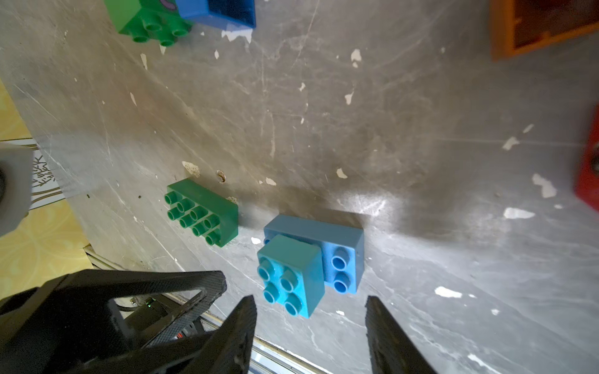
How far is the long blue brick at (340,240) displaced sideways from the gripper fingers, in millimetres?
For the long blue brick at (340,240): 19 millimetres right.

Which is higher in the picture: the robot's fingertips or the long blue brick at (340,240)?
In the picture, the long blue brick at (340,240) appears higher than the robot's fingertips.

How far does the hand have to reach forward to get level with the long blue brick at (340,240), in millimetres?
I'd say 34 millimetres.

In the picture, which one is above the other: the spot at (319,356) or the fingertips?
The fingertips appear above the spot at (319,356) in the picture.

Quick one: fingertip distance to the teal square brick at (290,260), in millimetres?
24 millimetres from the fingertips.

